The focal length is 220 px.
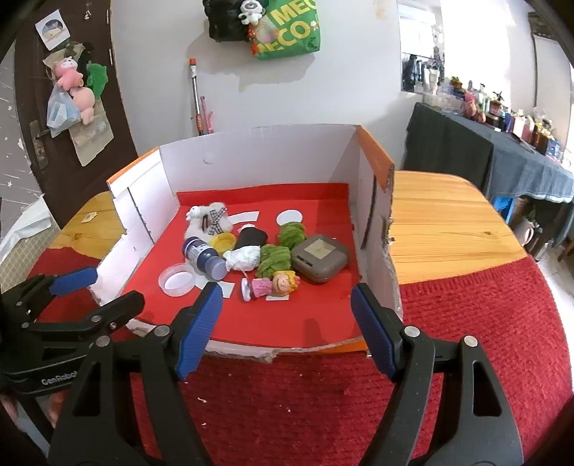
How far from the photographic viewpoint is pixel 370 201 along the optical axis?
197 millimetres

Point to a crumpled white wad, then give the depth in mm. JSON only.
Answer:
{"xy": [243, 258], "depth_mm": 207}

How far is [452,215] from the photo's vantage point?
25.7 centimetres

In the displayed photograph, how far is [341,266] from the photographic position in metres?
0.19

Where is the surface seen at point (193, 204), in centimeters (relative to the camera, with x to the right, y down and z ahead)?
(-14.0, -3.7, 31.9)

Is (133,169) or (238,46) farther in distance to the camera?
(238,46)

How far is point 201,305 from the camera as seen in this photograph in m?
0.09

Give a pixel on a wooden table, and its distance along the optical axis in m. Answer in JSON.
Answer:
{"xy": [445, 215], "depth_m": 0.259}

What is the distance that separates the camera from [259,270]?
19.5 cm

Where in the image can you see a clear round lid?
[176, 279]

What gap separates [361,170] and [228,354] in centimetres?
22.5

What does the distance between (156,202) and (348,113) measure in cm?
110.7

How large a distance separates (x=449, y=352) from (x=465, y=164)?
34.62 inches

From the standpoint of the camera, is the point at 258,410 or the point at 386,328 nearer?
the point at 386,328

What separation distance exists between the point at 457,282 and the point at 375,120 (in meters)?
1.15

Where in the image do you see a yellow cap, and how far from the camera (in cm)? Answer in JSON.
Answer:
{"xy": [223, 241], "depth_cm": 23.8}

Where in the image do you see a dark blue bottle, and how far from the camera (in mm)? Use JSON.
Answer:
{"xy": [204, 258], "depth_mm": 204}

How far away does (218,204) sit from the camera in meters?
0.26

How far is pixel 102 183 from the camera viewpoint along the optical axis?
996mm

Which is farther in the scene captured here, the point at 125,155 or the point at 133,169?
the point at 125,155

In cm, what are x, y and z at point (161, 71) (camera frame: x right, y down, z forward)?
(-73.0, -93.4, 91.7)

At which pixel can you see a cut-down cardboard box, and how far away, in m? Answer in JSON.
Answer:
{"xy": [251, 157], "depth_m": 0.273}

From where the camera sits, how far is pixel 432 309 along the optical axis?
0.16 m
